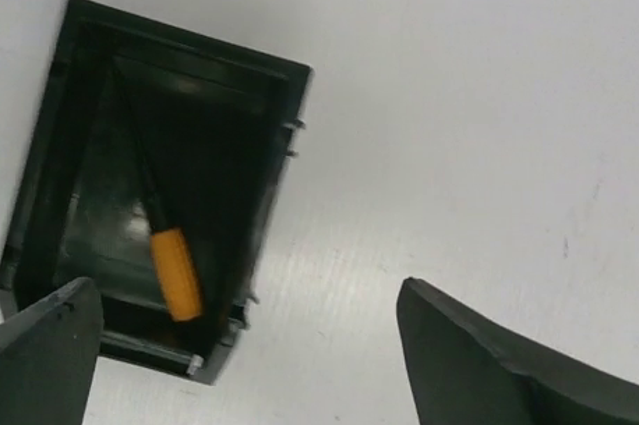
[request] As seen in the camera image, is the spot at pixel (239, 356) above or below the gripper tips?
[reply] The spot at pixel (239, 356) appears below the gripper tips in the camera image.
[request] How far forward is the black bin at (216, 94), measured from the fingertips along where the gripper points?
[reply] 20.3 centimetres or so.
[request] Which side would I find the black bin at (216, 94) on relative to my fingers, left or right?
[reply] For the black bin at (216, 94), it's left.
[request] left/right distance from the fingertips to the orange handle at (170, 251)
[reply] 4.8 centimetres to the left to line up with the orange handle at (170, 251).
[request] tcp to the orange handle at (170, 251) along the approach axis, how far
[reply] Estimated 12.3 centimetres.
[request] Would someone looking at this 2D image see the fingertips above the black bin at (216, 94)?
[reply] No.
